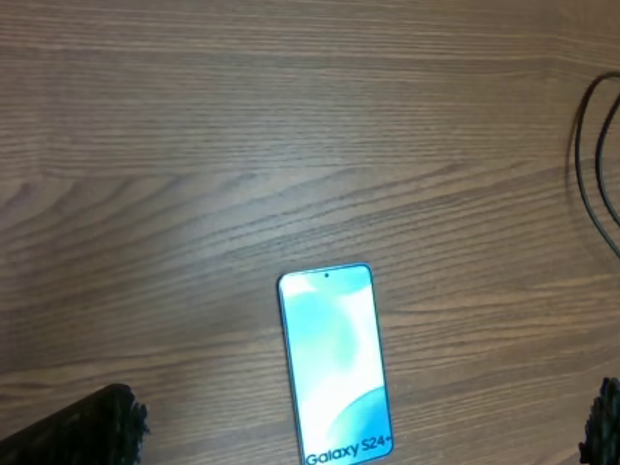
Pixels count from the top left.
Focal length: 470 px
quick check: the phone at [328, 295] left or right of the tool tip Answer: left
How far in the gripper's pointing direction does the phone lie beyond the fingertips? Answer: 9.6in
